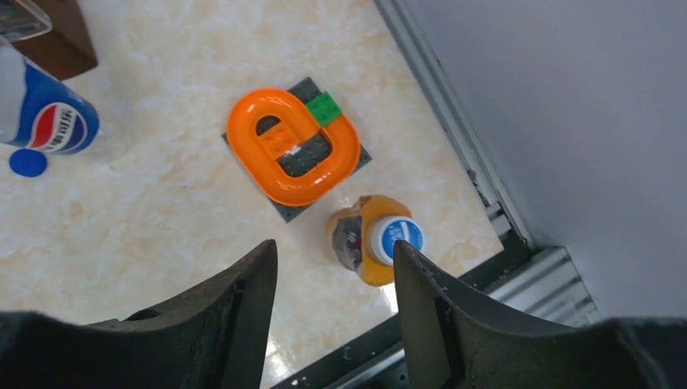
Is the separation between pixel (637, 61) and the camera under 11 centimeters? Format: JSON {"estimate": false}
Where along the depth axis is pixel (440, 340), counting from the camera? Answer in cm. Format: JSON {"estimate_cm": 7.7}
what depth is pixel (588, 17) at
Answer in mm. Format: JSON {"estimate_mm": 288}
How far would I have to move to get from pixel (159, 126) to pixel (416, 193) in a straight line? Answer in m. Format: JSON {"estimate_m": 0.317}
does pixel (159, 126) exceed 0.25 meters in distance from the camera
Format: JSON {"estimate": true}
